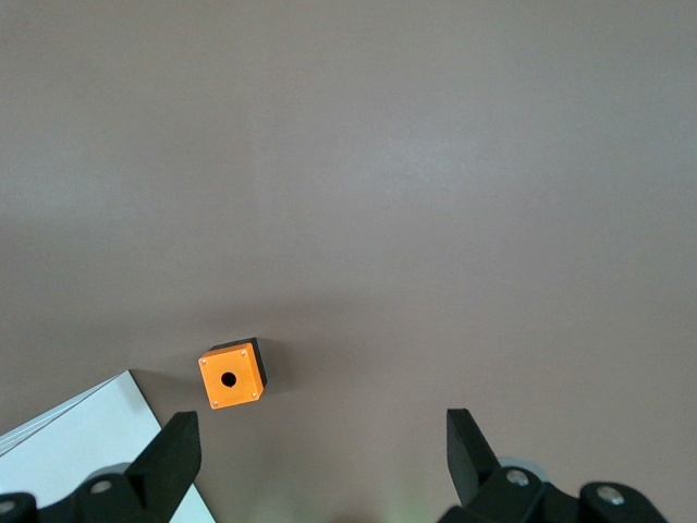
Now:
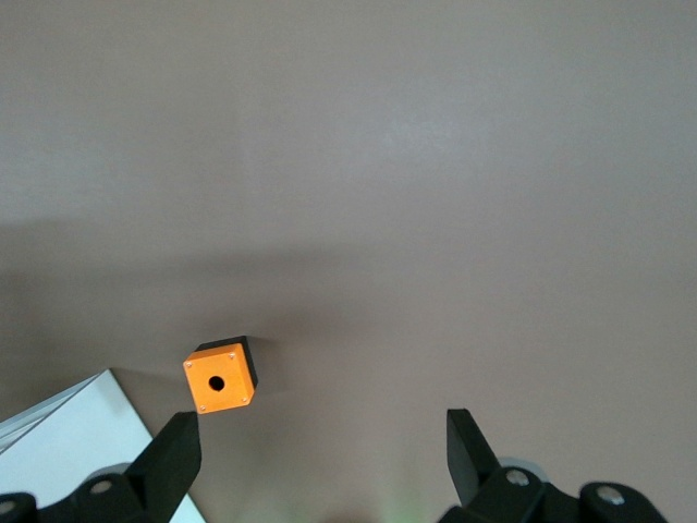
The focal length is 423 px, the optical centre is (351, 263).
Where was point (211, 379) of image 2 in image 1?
[224, 376]
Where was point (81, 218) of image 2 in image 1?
[108, 229]
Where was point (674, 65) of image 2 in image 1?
[641, 85]
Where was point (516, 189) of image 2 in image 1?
[504, 197]
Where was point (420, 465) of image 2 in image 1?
[423, 465]
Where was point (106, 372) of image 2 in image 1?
[124, 373]
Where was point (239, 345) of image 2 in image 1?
[249, 344]
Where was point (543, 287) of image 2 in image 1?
[534, 288]
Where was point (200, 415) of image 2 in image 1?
[211, 412]
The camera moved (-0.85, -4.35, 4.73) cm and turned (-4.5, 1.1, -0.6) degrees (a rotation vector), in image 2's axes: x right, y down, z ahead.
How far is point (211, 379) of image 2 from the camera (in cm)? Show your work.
Match in image 1: (224, 376)
Lens distortion: small
Without the rotation = (224, 376) rotated by (4.5, -1.1, 0.6) degrees = (216, 340)
Shift in y = 340 - 379 = -39 px
Pixels from centre = 340 - 263 = 77 px
Depth = (focal length * move down - pixels from centre * move ahead) / shift = (423 * (-4.35) - 77 * 4.73) / (-39) = (-1840.05 - 364.21) / (-39) = -2204.26 / (-39) = 56.5 cm
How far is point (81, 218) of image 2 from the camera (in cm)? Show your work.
Match in image 1: (108, 229)
Lens distortion: small
Without the rotation = (108, 229) rotated by (4.5, -1.1, 0.6) degrees = (95, 192)
Shift in y = 192 - 218 = -26 px
Pixels from centre = 192 - 263 = -71 px
Depth = (focal length * move down - pixels from centre * move ahead) / shift = (423 * (-4.35) - (-71) * 4.73) / (-26) = (-1840.05 - (-335.83)) / (-26) = -1504.22 / (-26) = 57.9 cm
